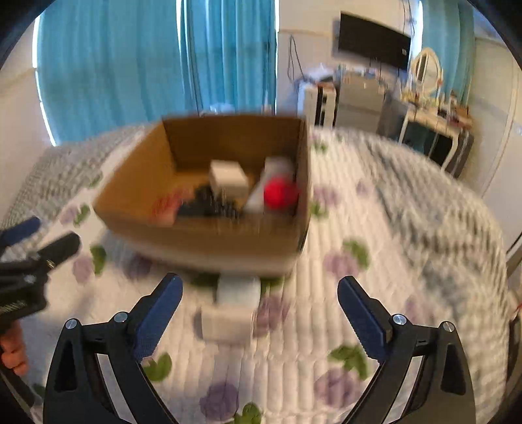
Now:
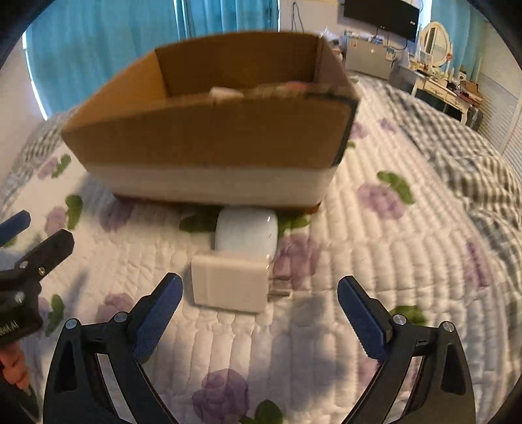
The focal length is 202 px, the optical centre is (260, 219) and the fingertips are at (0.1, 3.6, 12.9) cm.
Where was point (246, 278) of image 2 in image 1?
[239, 321]
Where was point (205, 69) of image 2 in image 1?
[207, 144]
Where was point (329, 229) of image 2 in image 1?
[297, 289]
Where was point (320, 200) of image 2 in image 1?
[292, 268]
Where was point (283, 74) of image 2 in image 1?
[272, 148]
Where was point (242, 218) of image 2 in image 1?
[235, 282]
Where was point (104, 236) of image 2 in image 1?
[128, 284]
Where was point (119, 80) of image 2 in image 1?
[134, 157]
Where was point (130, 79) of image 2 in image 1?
[142, 154]
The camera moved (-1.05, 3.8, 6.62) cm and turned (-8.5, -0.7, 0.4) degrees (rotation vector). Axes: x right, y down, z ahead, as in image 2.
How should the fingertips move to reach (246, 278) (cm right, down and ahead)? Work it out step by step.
Match in image 1: (239, 321)
Lens distortion: too large to triangulate
Depth ~ 12.6 cm
Right of the camera = (x - centre x) * depth / focal length = (246 - 260) * 12.6 / 202 = -0.9 cm
Down from the camera = (y - centre y) * depth / focal length = (278 - 219) * 12.6 / 202 = 3.7 cm
Offset = (right, down, depth) - fingertips = (-0.9, 3.7, 12.6) - (0.1, 3.6, 12.9) = (-1.0, 0.1, -0.3) cm
If I closed now, would that point be between the fingertips? yes
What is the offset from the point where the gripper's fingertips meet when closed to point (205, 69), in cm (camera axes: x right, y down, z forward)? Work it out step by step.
Match in image 1: (207, 144)
Lens distortion: too large to triangulate
Depth ~ 20.8 cm
Right of the camera ~ -7.4 cm
Down from the camera ~ -20.0 cm
Offset = (right, down, depth) - fingertips = (-7.4, -20.0, 20.8) - (0.1, 3.6, 12.9) = (-7.5, -23.6, 7.9) cm
If I closed now, would that point be between the fingertips? no
